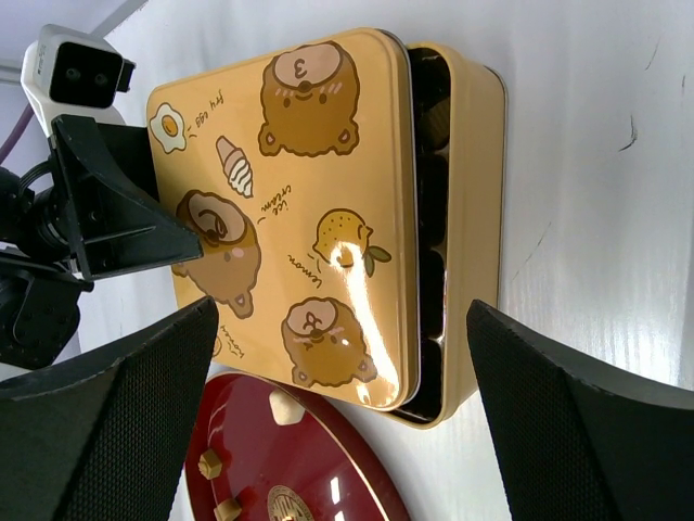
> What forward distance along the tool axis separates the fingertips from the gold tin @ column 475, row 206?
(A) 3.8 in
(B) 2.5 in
(B)
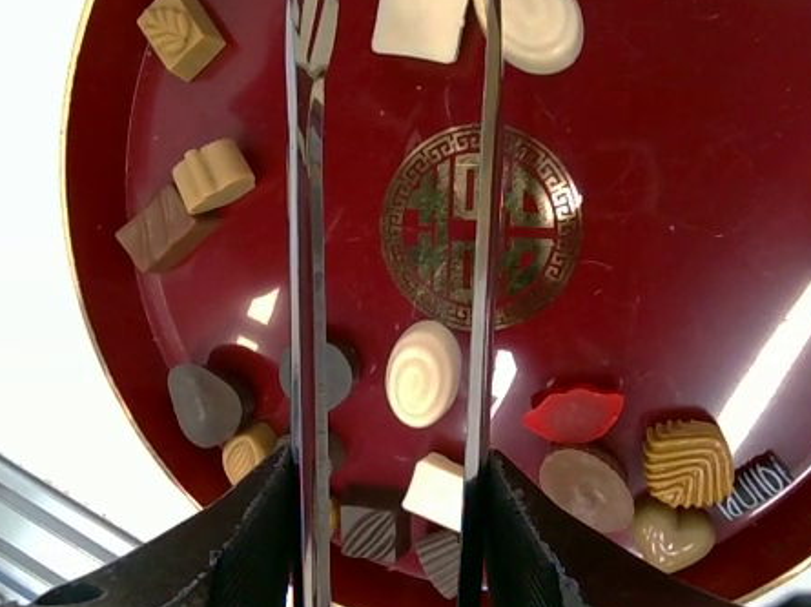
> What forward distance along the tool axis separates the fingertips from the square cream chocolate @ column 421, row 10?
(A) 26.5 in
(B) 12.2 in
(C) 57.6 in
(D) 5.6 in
(D)
